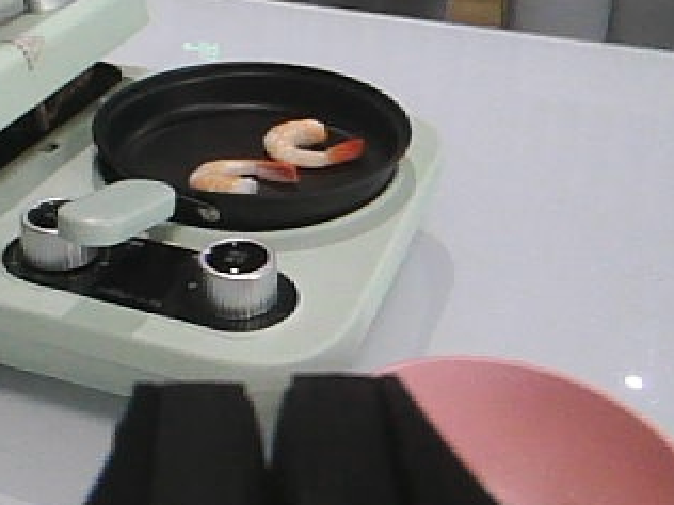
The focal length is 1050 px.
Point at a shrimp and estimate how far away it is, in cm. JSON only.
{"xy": [284, 141], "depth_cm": 55.6}
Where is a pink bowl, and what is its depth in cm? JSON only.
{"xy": [594, 482], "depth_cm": 38.5}
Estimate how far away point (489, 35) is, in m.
0.89
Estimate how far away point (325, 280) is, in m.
0.45
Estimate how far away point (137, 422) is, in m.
0.10
